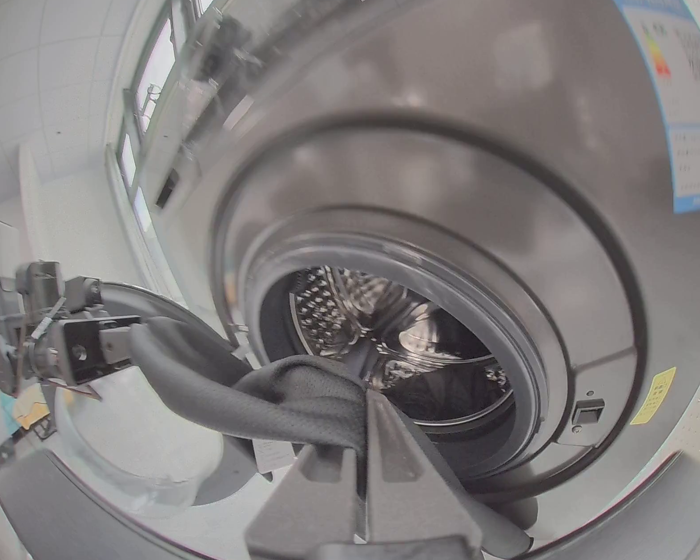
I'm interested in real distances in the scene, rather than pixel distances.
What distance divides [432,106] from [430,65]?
0.065 ft

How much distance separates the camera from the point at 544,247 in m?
0.090

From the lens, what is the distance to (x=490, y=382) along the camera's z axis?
0.338m

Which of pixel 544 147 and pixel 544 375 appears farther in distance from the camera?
pixel 544 375

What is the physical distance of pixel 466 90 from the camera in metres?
0.073

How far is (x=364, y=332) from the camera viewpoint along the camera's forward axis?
59.7 centimetres

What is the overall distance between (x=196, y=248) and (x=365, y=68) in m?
0.279

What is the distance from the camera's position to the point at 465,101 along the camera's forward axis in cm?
7.6

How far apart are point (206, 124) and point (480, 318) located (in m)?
0.248

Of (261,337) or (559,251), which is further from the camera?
(261,337)

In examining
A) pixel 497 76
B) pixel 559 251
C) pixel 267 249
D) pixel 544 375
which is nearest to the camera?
pixel 497 76

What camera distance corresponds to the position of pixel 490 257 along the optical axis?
0.109 m

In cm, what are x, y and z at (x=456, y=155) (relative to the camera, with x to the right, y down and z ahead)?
(4.9, -5.7, 9.2)

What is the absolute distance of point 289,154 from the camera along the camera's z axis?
0.138 m

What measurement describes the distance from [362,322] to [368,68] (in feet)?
1.800

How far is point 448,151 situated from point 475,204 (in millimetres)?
29

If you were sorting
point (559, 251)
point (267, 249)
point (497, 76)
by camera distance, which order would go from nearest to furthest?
point (497, 76), point (559, 251), point (267, 249)

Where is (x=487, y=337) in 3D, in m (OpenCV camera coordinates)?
(0.081, 0.035, 0.122)

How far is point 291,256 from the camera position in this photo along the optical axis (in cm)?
17.9

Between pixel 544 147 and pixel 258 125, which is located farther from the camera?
pixel 258 125

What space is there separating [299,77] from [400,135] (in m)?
0.069

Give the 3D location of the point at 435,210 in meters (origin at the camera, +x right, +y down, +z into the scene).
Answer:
(0.045, -0.036, 0.114)

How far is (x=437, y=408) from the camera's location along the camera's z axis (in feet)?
1.085
